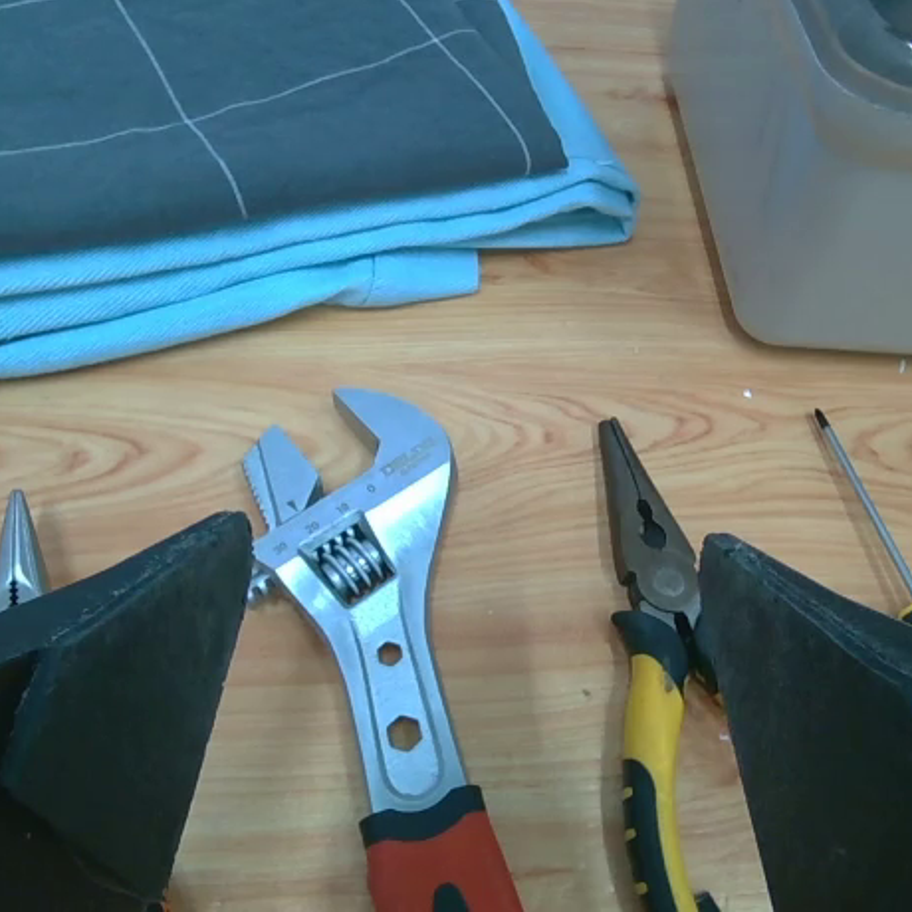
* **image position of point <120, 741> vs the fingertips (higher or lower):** lower
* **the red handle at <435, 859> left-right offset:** left 0.3 inches
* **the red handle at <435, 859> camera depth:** 6.8 inches
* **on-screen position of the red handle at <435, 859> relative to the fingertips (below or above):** below
